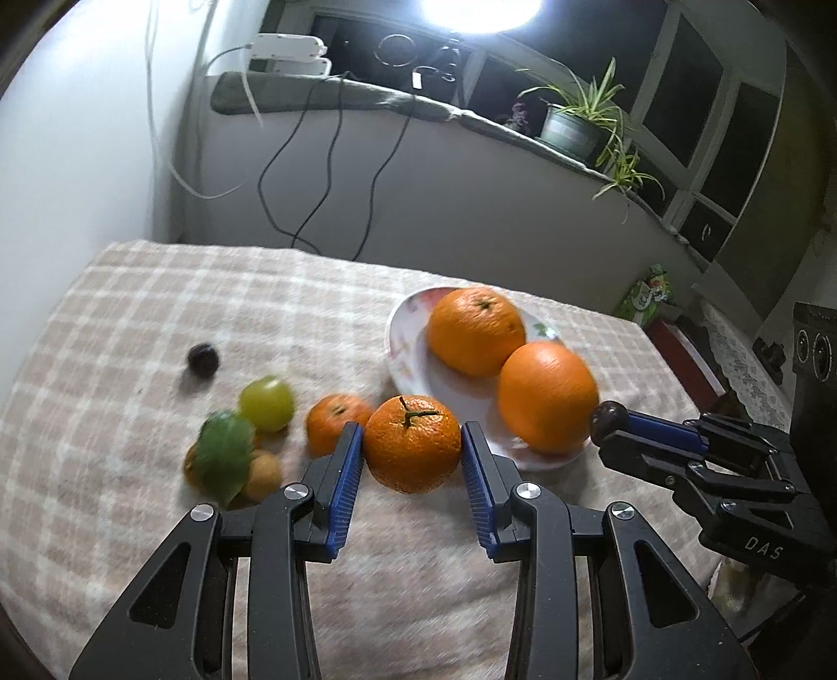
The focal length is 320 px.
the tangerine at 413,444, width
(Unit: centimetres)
approx. 3.4 cm
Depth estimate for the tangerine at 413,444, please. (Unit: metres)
approx. 0.103 m
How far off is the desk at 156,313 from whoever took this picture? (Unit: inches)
approx. 7.8 in
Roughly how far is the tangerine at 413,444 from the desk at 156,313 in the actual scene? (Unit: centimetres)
approx. 23.6 cm
